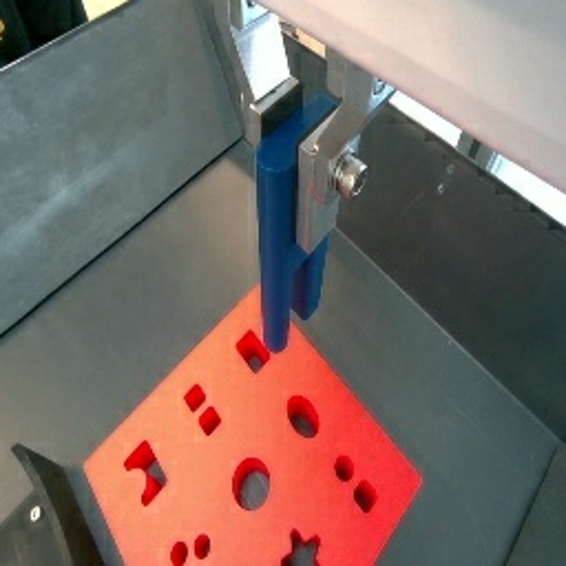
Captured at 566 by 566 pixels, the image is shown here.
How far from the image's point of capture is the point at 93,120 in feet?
1.481

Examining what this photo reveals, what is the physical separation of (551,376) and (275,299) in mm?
355

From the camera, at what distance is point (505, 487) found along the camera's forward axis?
1.173 feet

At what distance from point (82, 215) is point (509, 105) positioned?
51.6 cm

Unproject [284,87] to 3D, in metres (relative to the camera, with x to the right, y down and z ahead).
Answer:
(0.003, -0.055, 0.129)

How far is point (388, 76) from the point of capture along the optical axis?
0.243 ft

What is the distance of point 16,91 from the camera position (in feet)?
1.298

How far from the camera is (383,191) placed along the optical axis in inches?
16.95

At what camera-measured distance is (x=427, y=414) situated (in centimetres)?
39.1

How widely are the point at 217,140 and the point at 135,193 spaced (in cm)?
14.9

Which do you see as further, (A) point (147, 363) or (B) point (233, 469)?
(A) point (147, 363)

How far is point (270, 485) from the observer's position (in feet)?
1.047

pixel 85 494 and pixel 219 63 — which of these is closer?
pixel 85 494

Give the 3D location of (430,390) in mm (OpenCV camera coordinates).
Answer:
(180, 95, 402)

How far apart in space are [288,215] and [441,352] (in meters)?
0.358

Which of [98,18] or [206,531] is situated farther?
[98,18]

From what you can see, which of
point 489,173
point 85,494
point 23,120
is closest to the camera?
point 489,173

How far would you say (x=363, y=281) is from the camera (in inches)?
18.39

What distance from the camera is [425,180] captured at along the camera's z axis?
0.389 meters

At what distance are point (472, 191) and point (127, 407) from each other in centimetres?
42.5

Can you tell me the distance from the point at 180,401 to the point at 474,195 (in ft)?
1.133

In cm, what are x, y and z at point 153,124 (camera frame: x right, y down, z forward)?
(-18.0, -17.3, 50.2)

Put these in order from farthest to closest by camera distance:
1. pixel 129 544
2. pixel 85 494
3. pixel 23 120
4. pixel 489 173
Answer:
pixel 23 120
pixel 85 494
pixel 489 173
pixel 129 544
